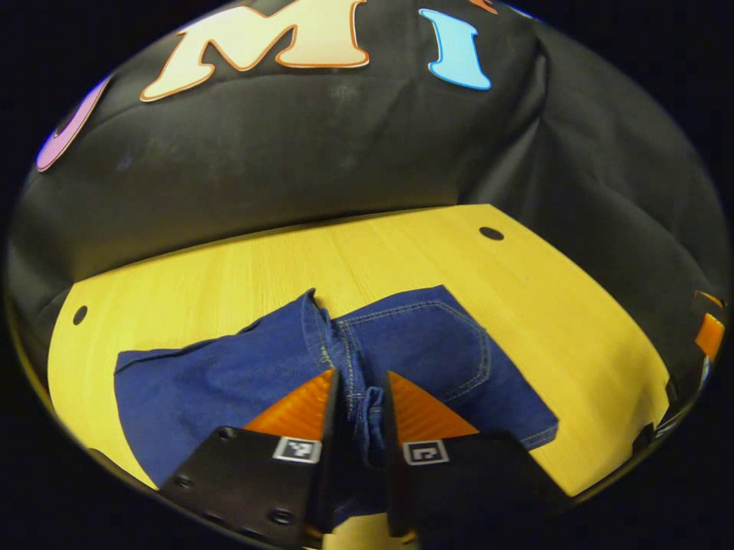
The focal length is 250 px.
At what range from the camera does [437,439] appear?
0.07 m

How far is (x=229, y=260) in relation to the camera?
1.116 ft

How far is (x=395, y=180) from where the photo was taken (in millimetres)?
412

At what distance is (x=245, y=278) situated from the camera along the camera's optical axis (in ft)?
1.02

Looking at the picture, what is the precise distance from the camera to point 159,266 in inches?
12.94

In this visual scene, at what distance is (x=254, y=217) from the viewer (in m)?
0.37

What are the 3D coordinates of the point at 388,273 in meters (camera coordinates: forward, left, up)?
(0.320, -0.029, 0.002)

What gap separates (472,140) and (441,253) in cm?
29.5

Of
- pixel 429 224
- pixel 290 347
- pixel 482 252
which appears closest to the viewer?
pixel 290 347

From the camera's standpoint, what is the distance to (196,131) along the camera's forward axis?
22.1 centimetres

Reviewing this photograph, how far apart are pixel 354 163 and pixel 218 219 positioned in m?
0.25

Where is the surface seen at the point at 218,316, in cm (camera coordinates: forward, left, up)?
(25.3, 18.0, -5.6)

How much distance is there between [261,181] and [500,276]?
0.39 m

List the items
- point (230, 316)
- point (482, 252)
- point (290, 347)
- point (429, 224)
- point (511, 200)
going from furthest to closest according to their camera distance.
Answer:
1. point (511, 200)
2. point (429, 224)
3. point (482, 252)
4. point (230, 316)
5. point (290, 347)

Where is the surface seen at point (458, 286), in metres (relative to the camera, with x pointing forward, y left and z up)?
(0.303, -0.119, -0.017)

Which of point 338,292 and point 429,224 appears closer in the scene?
point 338,292

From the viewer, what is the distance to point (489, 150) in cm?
42.5

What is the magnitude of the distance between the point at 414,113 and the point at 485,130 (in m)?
0.19

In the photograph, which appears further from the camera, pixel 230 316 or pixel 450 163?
pixel 450 163

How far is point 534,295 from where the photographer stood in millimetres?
292

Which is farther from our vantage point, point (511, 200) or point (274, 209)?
point (511, 200)

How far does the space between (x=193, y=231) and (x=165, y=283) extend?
0.11m

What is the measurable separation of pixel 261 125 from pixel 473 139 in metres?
0.40
